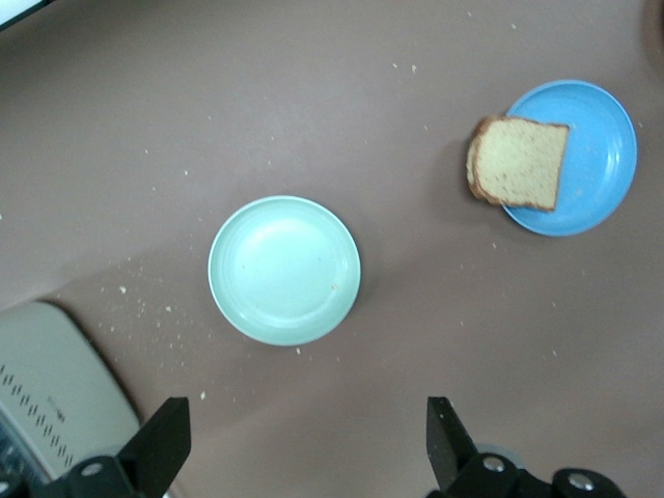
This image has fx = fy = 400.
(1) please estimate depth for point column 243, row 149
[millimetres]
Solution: About 521 millimetres
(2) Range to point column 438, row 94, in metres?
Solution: About 0.524 metres
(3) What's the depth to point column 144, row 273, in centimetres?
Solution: About 53.9 centimetres
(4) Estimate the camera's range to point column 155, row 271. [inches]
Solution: About 21.2 inches
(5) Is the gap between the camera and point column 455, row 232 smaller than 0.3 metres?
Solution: No
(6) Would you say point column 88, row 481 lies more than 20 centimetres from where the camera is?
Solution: No
